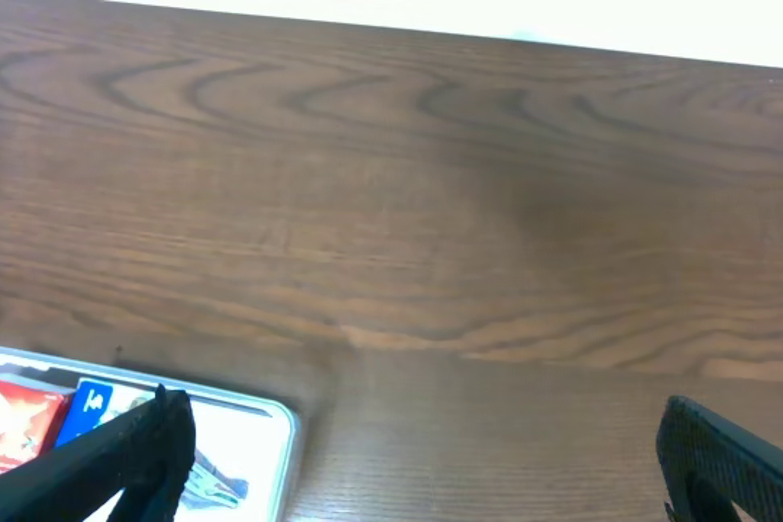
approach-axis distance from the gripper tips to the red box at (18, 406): 7.8 inches
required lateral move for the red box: left
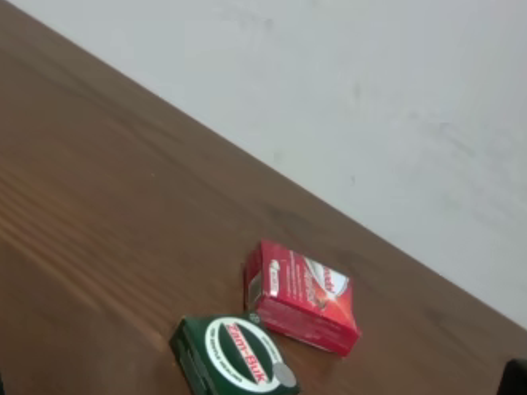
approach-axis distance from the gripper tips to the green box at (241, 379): 6.1 inches
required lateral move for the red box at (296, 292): right
